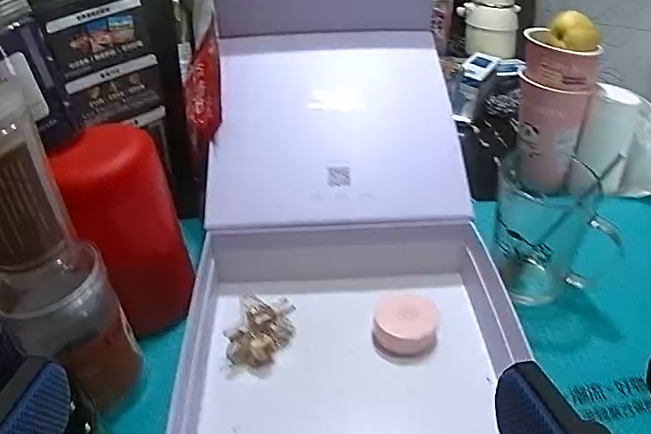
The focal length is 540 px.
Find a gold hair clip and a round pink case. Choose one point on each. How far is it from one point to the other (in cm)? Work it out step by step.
Gold hair clip: pixel (258, 330), depth ≈ 39.3 cm
Round pink case: pixel (405, 324), depth ≈ 38.0 cm
Offset across the image ≈ 10.8 cm
Depth offset = 39.3 - 38.0 = 1.3 cm
Distance = √(offset across the image² + depth offset²) = √(10.8² + 1.3²) = 10.9 cm
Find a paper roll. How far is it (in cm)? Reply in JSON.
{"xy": [624, 138], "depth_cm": 49.4}
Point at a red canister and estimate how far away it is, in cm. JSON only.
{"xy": [123, 219], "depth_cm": 36.6}
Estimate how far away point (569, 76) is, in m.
0.47
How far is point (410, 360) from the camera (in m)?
0.38
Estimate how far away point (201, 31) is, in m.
0.56
